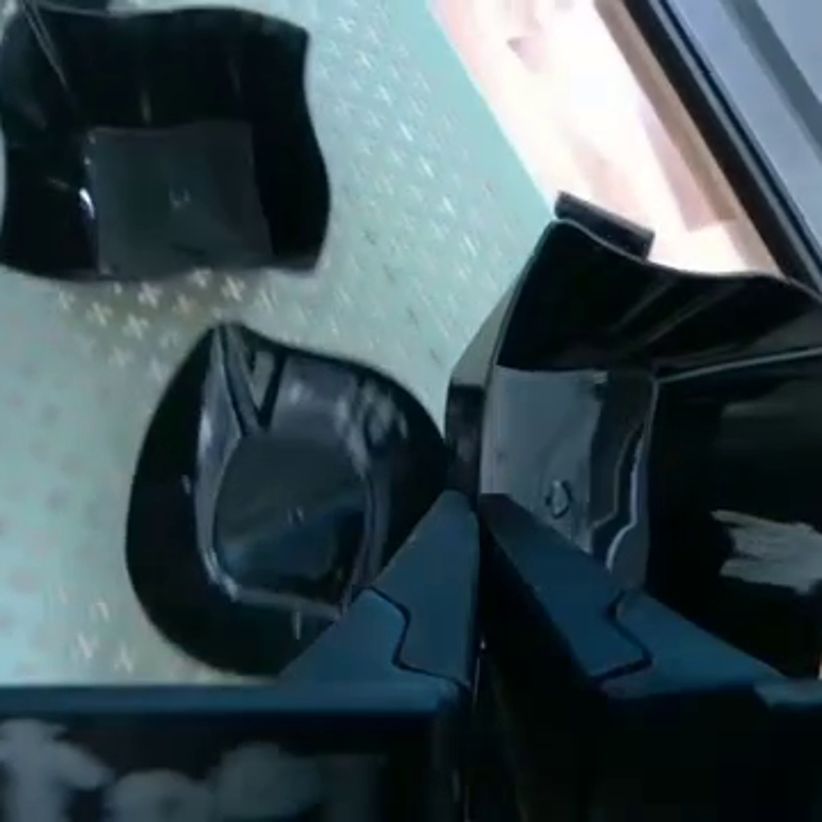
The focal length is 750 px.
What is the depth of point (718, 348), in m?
0.142
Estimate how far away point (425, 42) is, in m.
0.275
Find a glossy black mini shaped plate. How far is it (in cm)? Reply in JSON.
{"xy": [163, 158], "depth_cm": 23.9}
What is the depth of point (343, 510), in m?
0.199
